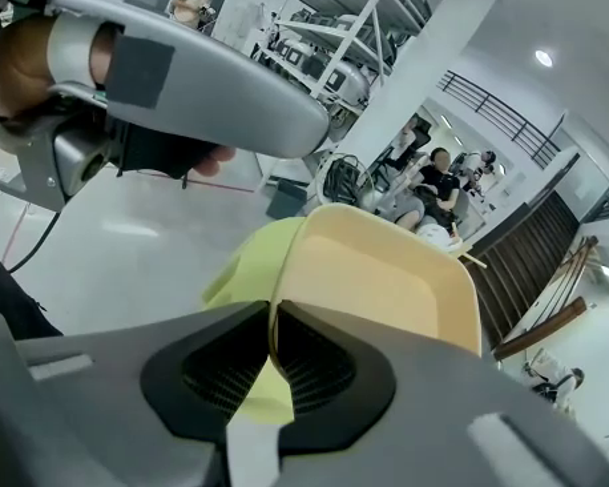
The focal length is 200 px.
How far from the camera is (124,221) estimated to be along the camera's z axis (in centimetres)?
92.4

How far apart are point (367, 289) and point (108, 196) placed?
151.7 centimetres

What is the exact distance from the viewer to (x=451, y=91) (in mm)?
4157

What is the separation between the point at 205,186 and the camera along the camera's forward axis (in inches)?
54.92

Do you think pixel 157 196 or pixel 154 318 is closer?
pixel 154 318

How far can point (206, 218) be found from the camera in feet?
4.193

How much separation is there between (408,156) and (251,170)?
2.022 m

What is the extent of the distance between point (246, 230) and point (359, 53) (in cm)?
165.9

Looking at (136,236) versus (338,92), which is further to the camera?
(338,92)

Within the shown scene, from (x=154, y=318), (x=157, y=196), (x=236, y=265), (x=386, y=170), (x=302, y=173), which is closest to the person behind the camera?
(x=236, y=265)

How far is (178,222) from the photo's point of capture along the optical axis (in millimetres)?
1140

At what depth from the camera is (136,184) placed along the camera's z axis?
3.464 feet

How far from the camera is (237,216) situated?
4.695 ft

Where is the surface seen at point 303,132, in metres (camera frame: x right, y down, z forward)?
(0.001, -0.039, 0.064)

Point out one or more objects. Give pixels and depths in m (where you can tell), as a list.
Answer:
- table [246,257]: 0.486 m
- container [383,270]

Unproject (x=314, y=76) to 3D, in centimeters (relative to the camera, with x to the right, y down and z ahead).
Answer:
(11.8, -129.9, 125.7)

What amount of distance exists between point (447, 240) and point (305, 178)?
1633 mm

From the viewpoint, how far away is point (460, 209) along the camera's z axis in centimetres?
208.0
